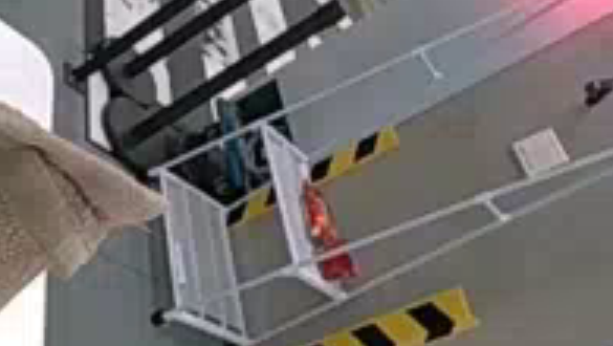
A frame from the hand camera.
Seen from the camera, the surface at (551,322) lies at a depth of seven feet.
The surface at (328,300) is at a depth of eight feet.
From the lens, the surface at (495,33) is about eight feet away.
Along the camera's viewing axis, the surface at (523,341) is eight feet out.
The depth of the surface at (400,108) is eight feet.
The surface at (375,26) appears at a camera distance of nine feet.
